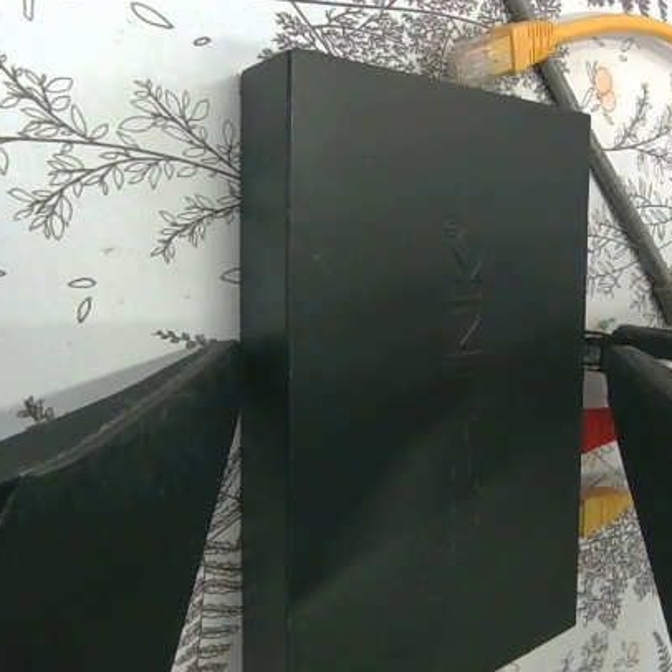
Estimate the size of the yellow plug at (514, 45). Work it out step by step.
Real size ≈ 3.4 cm
Edge pixels: (449, 68), (553, 33)
Size in pixels = √((553 − 449)² + (68 − 33)²) = 110 px
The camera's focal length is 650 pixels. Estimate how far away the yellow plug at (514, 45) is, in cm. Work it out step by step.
Distance from the camera = focal length × real size ÷ size in pixels = 650 × 3.4 ÷ 110 = 20.1 cm
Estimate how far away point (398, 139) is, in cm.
14.8
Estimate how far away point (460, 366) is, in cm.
16.3
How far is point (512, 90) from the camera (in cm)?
20.8
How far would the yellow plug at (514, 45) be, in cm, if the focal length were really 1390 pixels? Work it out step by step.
Distance from the camera = focal length × real size ÷ size in pixels = 1390 × 3.4 ÷ 110 = 43.0 cm
